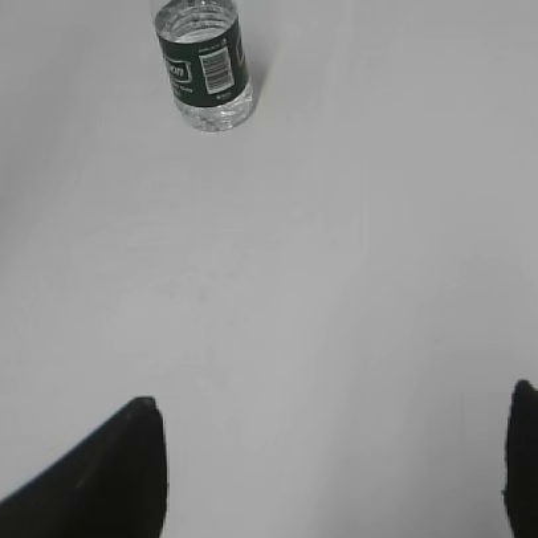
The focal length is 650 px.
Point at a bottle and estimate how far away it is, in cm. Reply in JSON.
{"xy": [199, 33], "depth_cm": 42.8}
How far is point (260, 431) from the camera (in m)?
0.35
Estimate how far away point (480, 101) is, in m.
0.50
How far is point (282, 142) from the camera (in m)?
0.48
